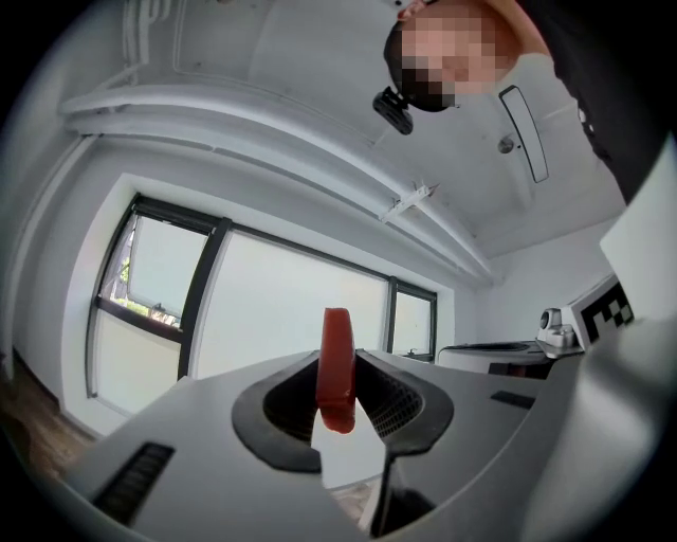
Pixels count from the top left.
(1) How far apart are the point at (333, 267) and the point at (308, 190) in real space, point to point? Give it in feet. A rough figure will do. Digits only.
Solution: 2
(2) Which one is deeper in the image, the point at (279, 353) or the point at (357, 264)?
Solution: point at (357, 264)
(3) Camera distance of the point at (308, 190)? Give it in feet. A rough figure will do. Digits only.
Solution: 3
(4) How far away from the viewer does the point at (233, 307) sit? Give it in feet. A rough figure will do. Digits only.
Solution: 3
